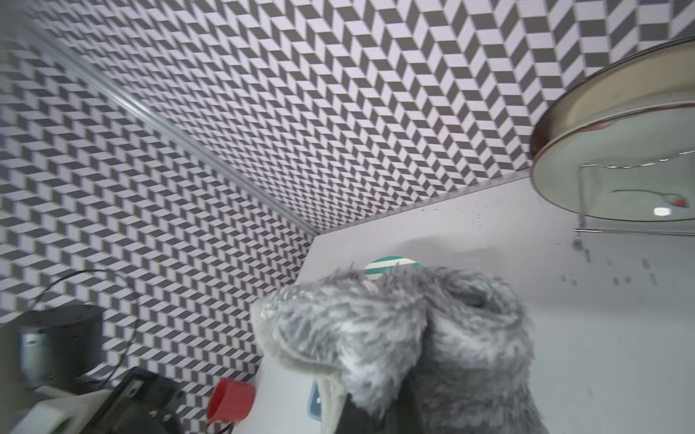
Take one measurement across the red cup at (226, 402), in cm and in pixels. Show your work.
Actual size ~ 10.8 cm
Opposite edges: (210, 398), (250, 408)
Apparent size = sqrt((250 - 210)**2 + (408 - 398)**2) = 41 px
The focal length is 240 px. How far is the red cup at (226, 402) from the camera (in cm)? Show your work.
Distance from the camera = focal length * actual size / apparent size = 240 * 10.8 / 41 = 63.2 cm
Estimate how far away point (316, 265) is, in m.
0.774
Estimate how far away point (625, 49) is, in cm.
28.0
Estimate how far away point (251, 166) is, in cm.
73.8
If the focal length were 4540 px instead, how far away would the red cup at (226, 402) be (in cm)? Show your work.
Distance from the camera = focal length * actual size / apparent size = 4540 * 10.8 / 41 = 1195.9 cm
